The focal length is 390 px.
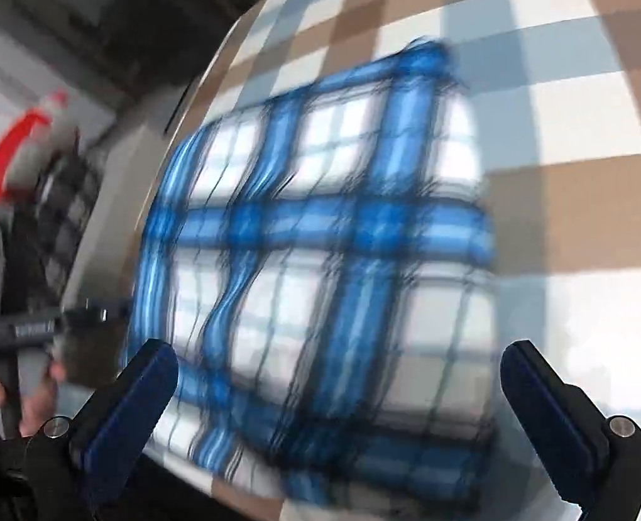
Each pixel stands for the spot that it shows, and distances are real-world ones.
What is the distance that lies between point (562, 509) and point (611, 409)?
1.71 inches

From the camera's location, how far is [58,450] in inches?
2.22

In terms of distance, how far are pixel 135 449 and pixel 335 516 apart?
12.4 cm

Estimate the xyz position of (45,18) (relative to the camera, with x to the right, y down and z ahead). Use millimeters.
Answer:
(-1548, -1271, 1412)

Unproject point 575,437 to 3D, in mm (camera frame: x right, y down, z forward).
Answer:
(57, 42, 68)

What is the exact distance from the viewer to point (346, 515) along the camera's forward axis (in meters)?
0.156

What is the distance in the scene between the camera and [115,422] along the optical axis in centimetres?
7.2

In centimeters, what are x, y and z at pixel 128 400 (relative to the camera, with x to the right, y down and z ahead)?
(-4.5, 3.3, 7.9)

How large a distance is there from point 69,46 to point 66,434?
2.457 m

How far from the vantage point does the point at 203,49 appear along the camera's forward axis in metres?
1.596

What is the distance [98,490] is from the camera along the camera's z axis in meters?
0.060

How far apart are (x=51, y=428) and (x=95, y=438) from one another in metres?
0.012

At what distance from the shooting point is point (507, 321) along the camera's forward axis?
14.9 centimetres

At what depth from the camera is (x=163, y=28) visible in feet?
4.844

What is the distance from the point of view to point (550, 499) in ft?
0.360

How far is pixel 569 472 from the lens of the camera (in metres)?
0.068
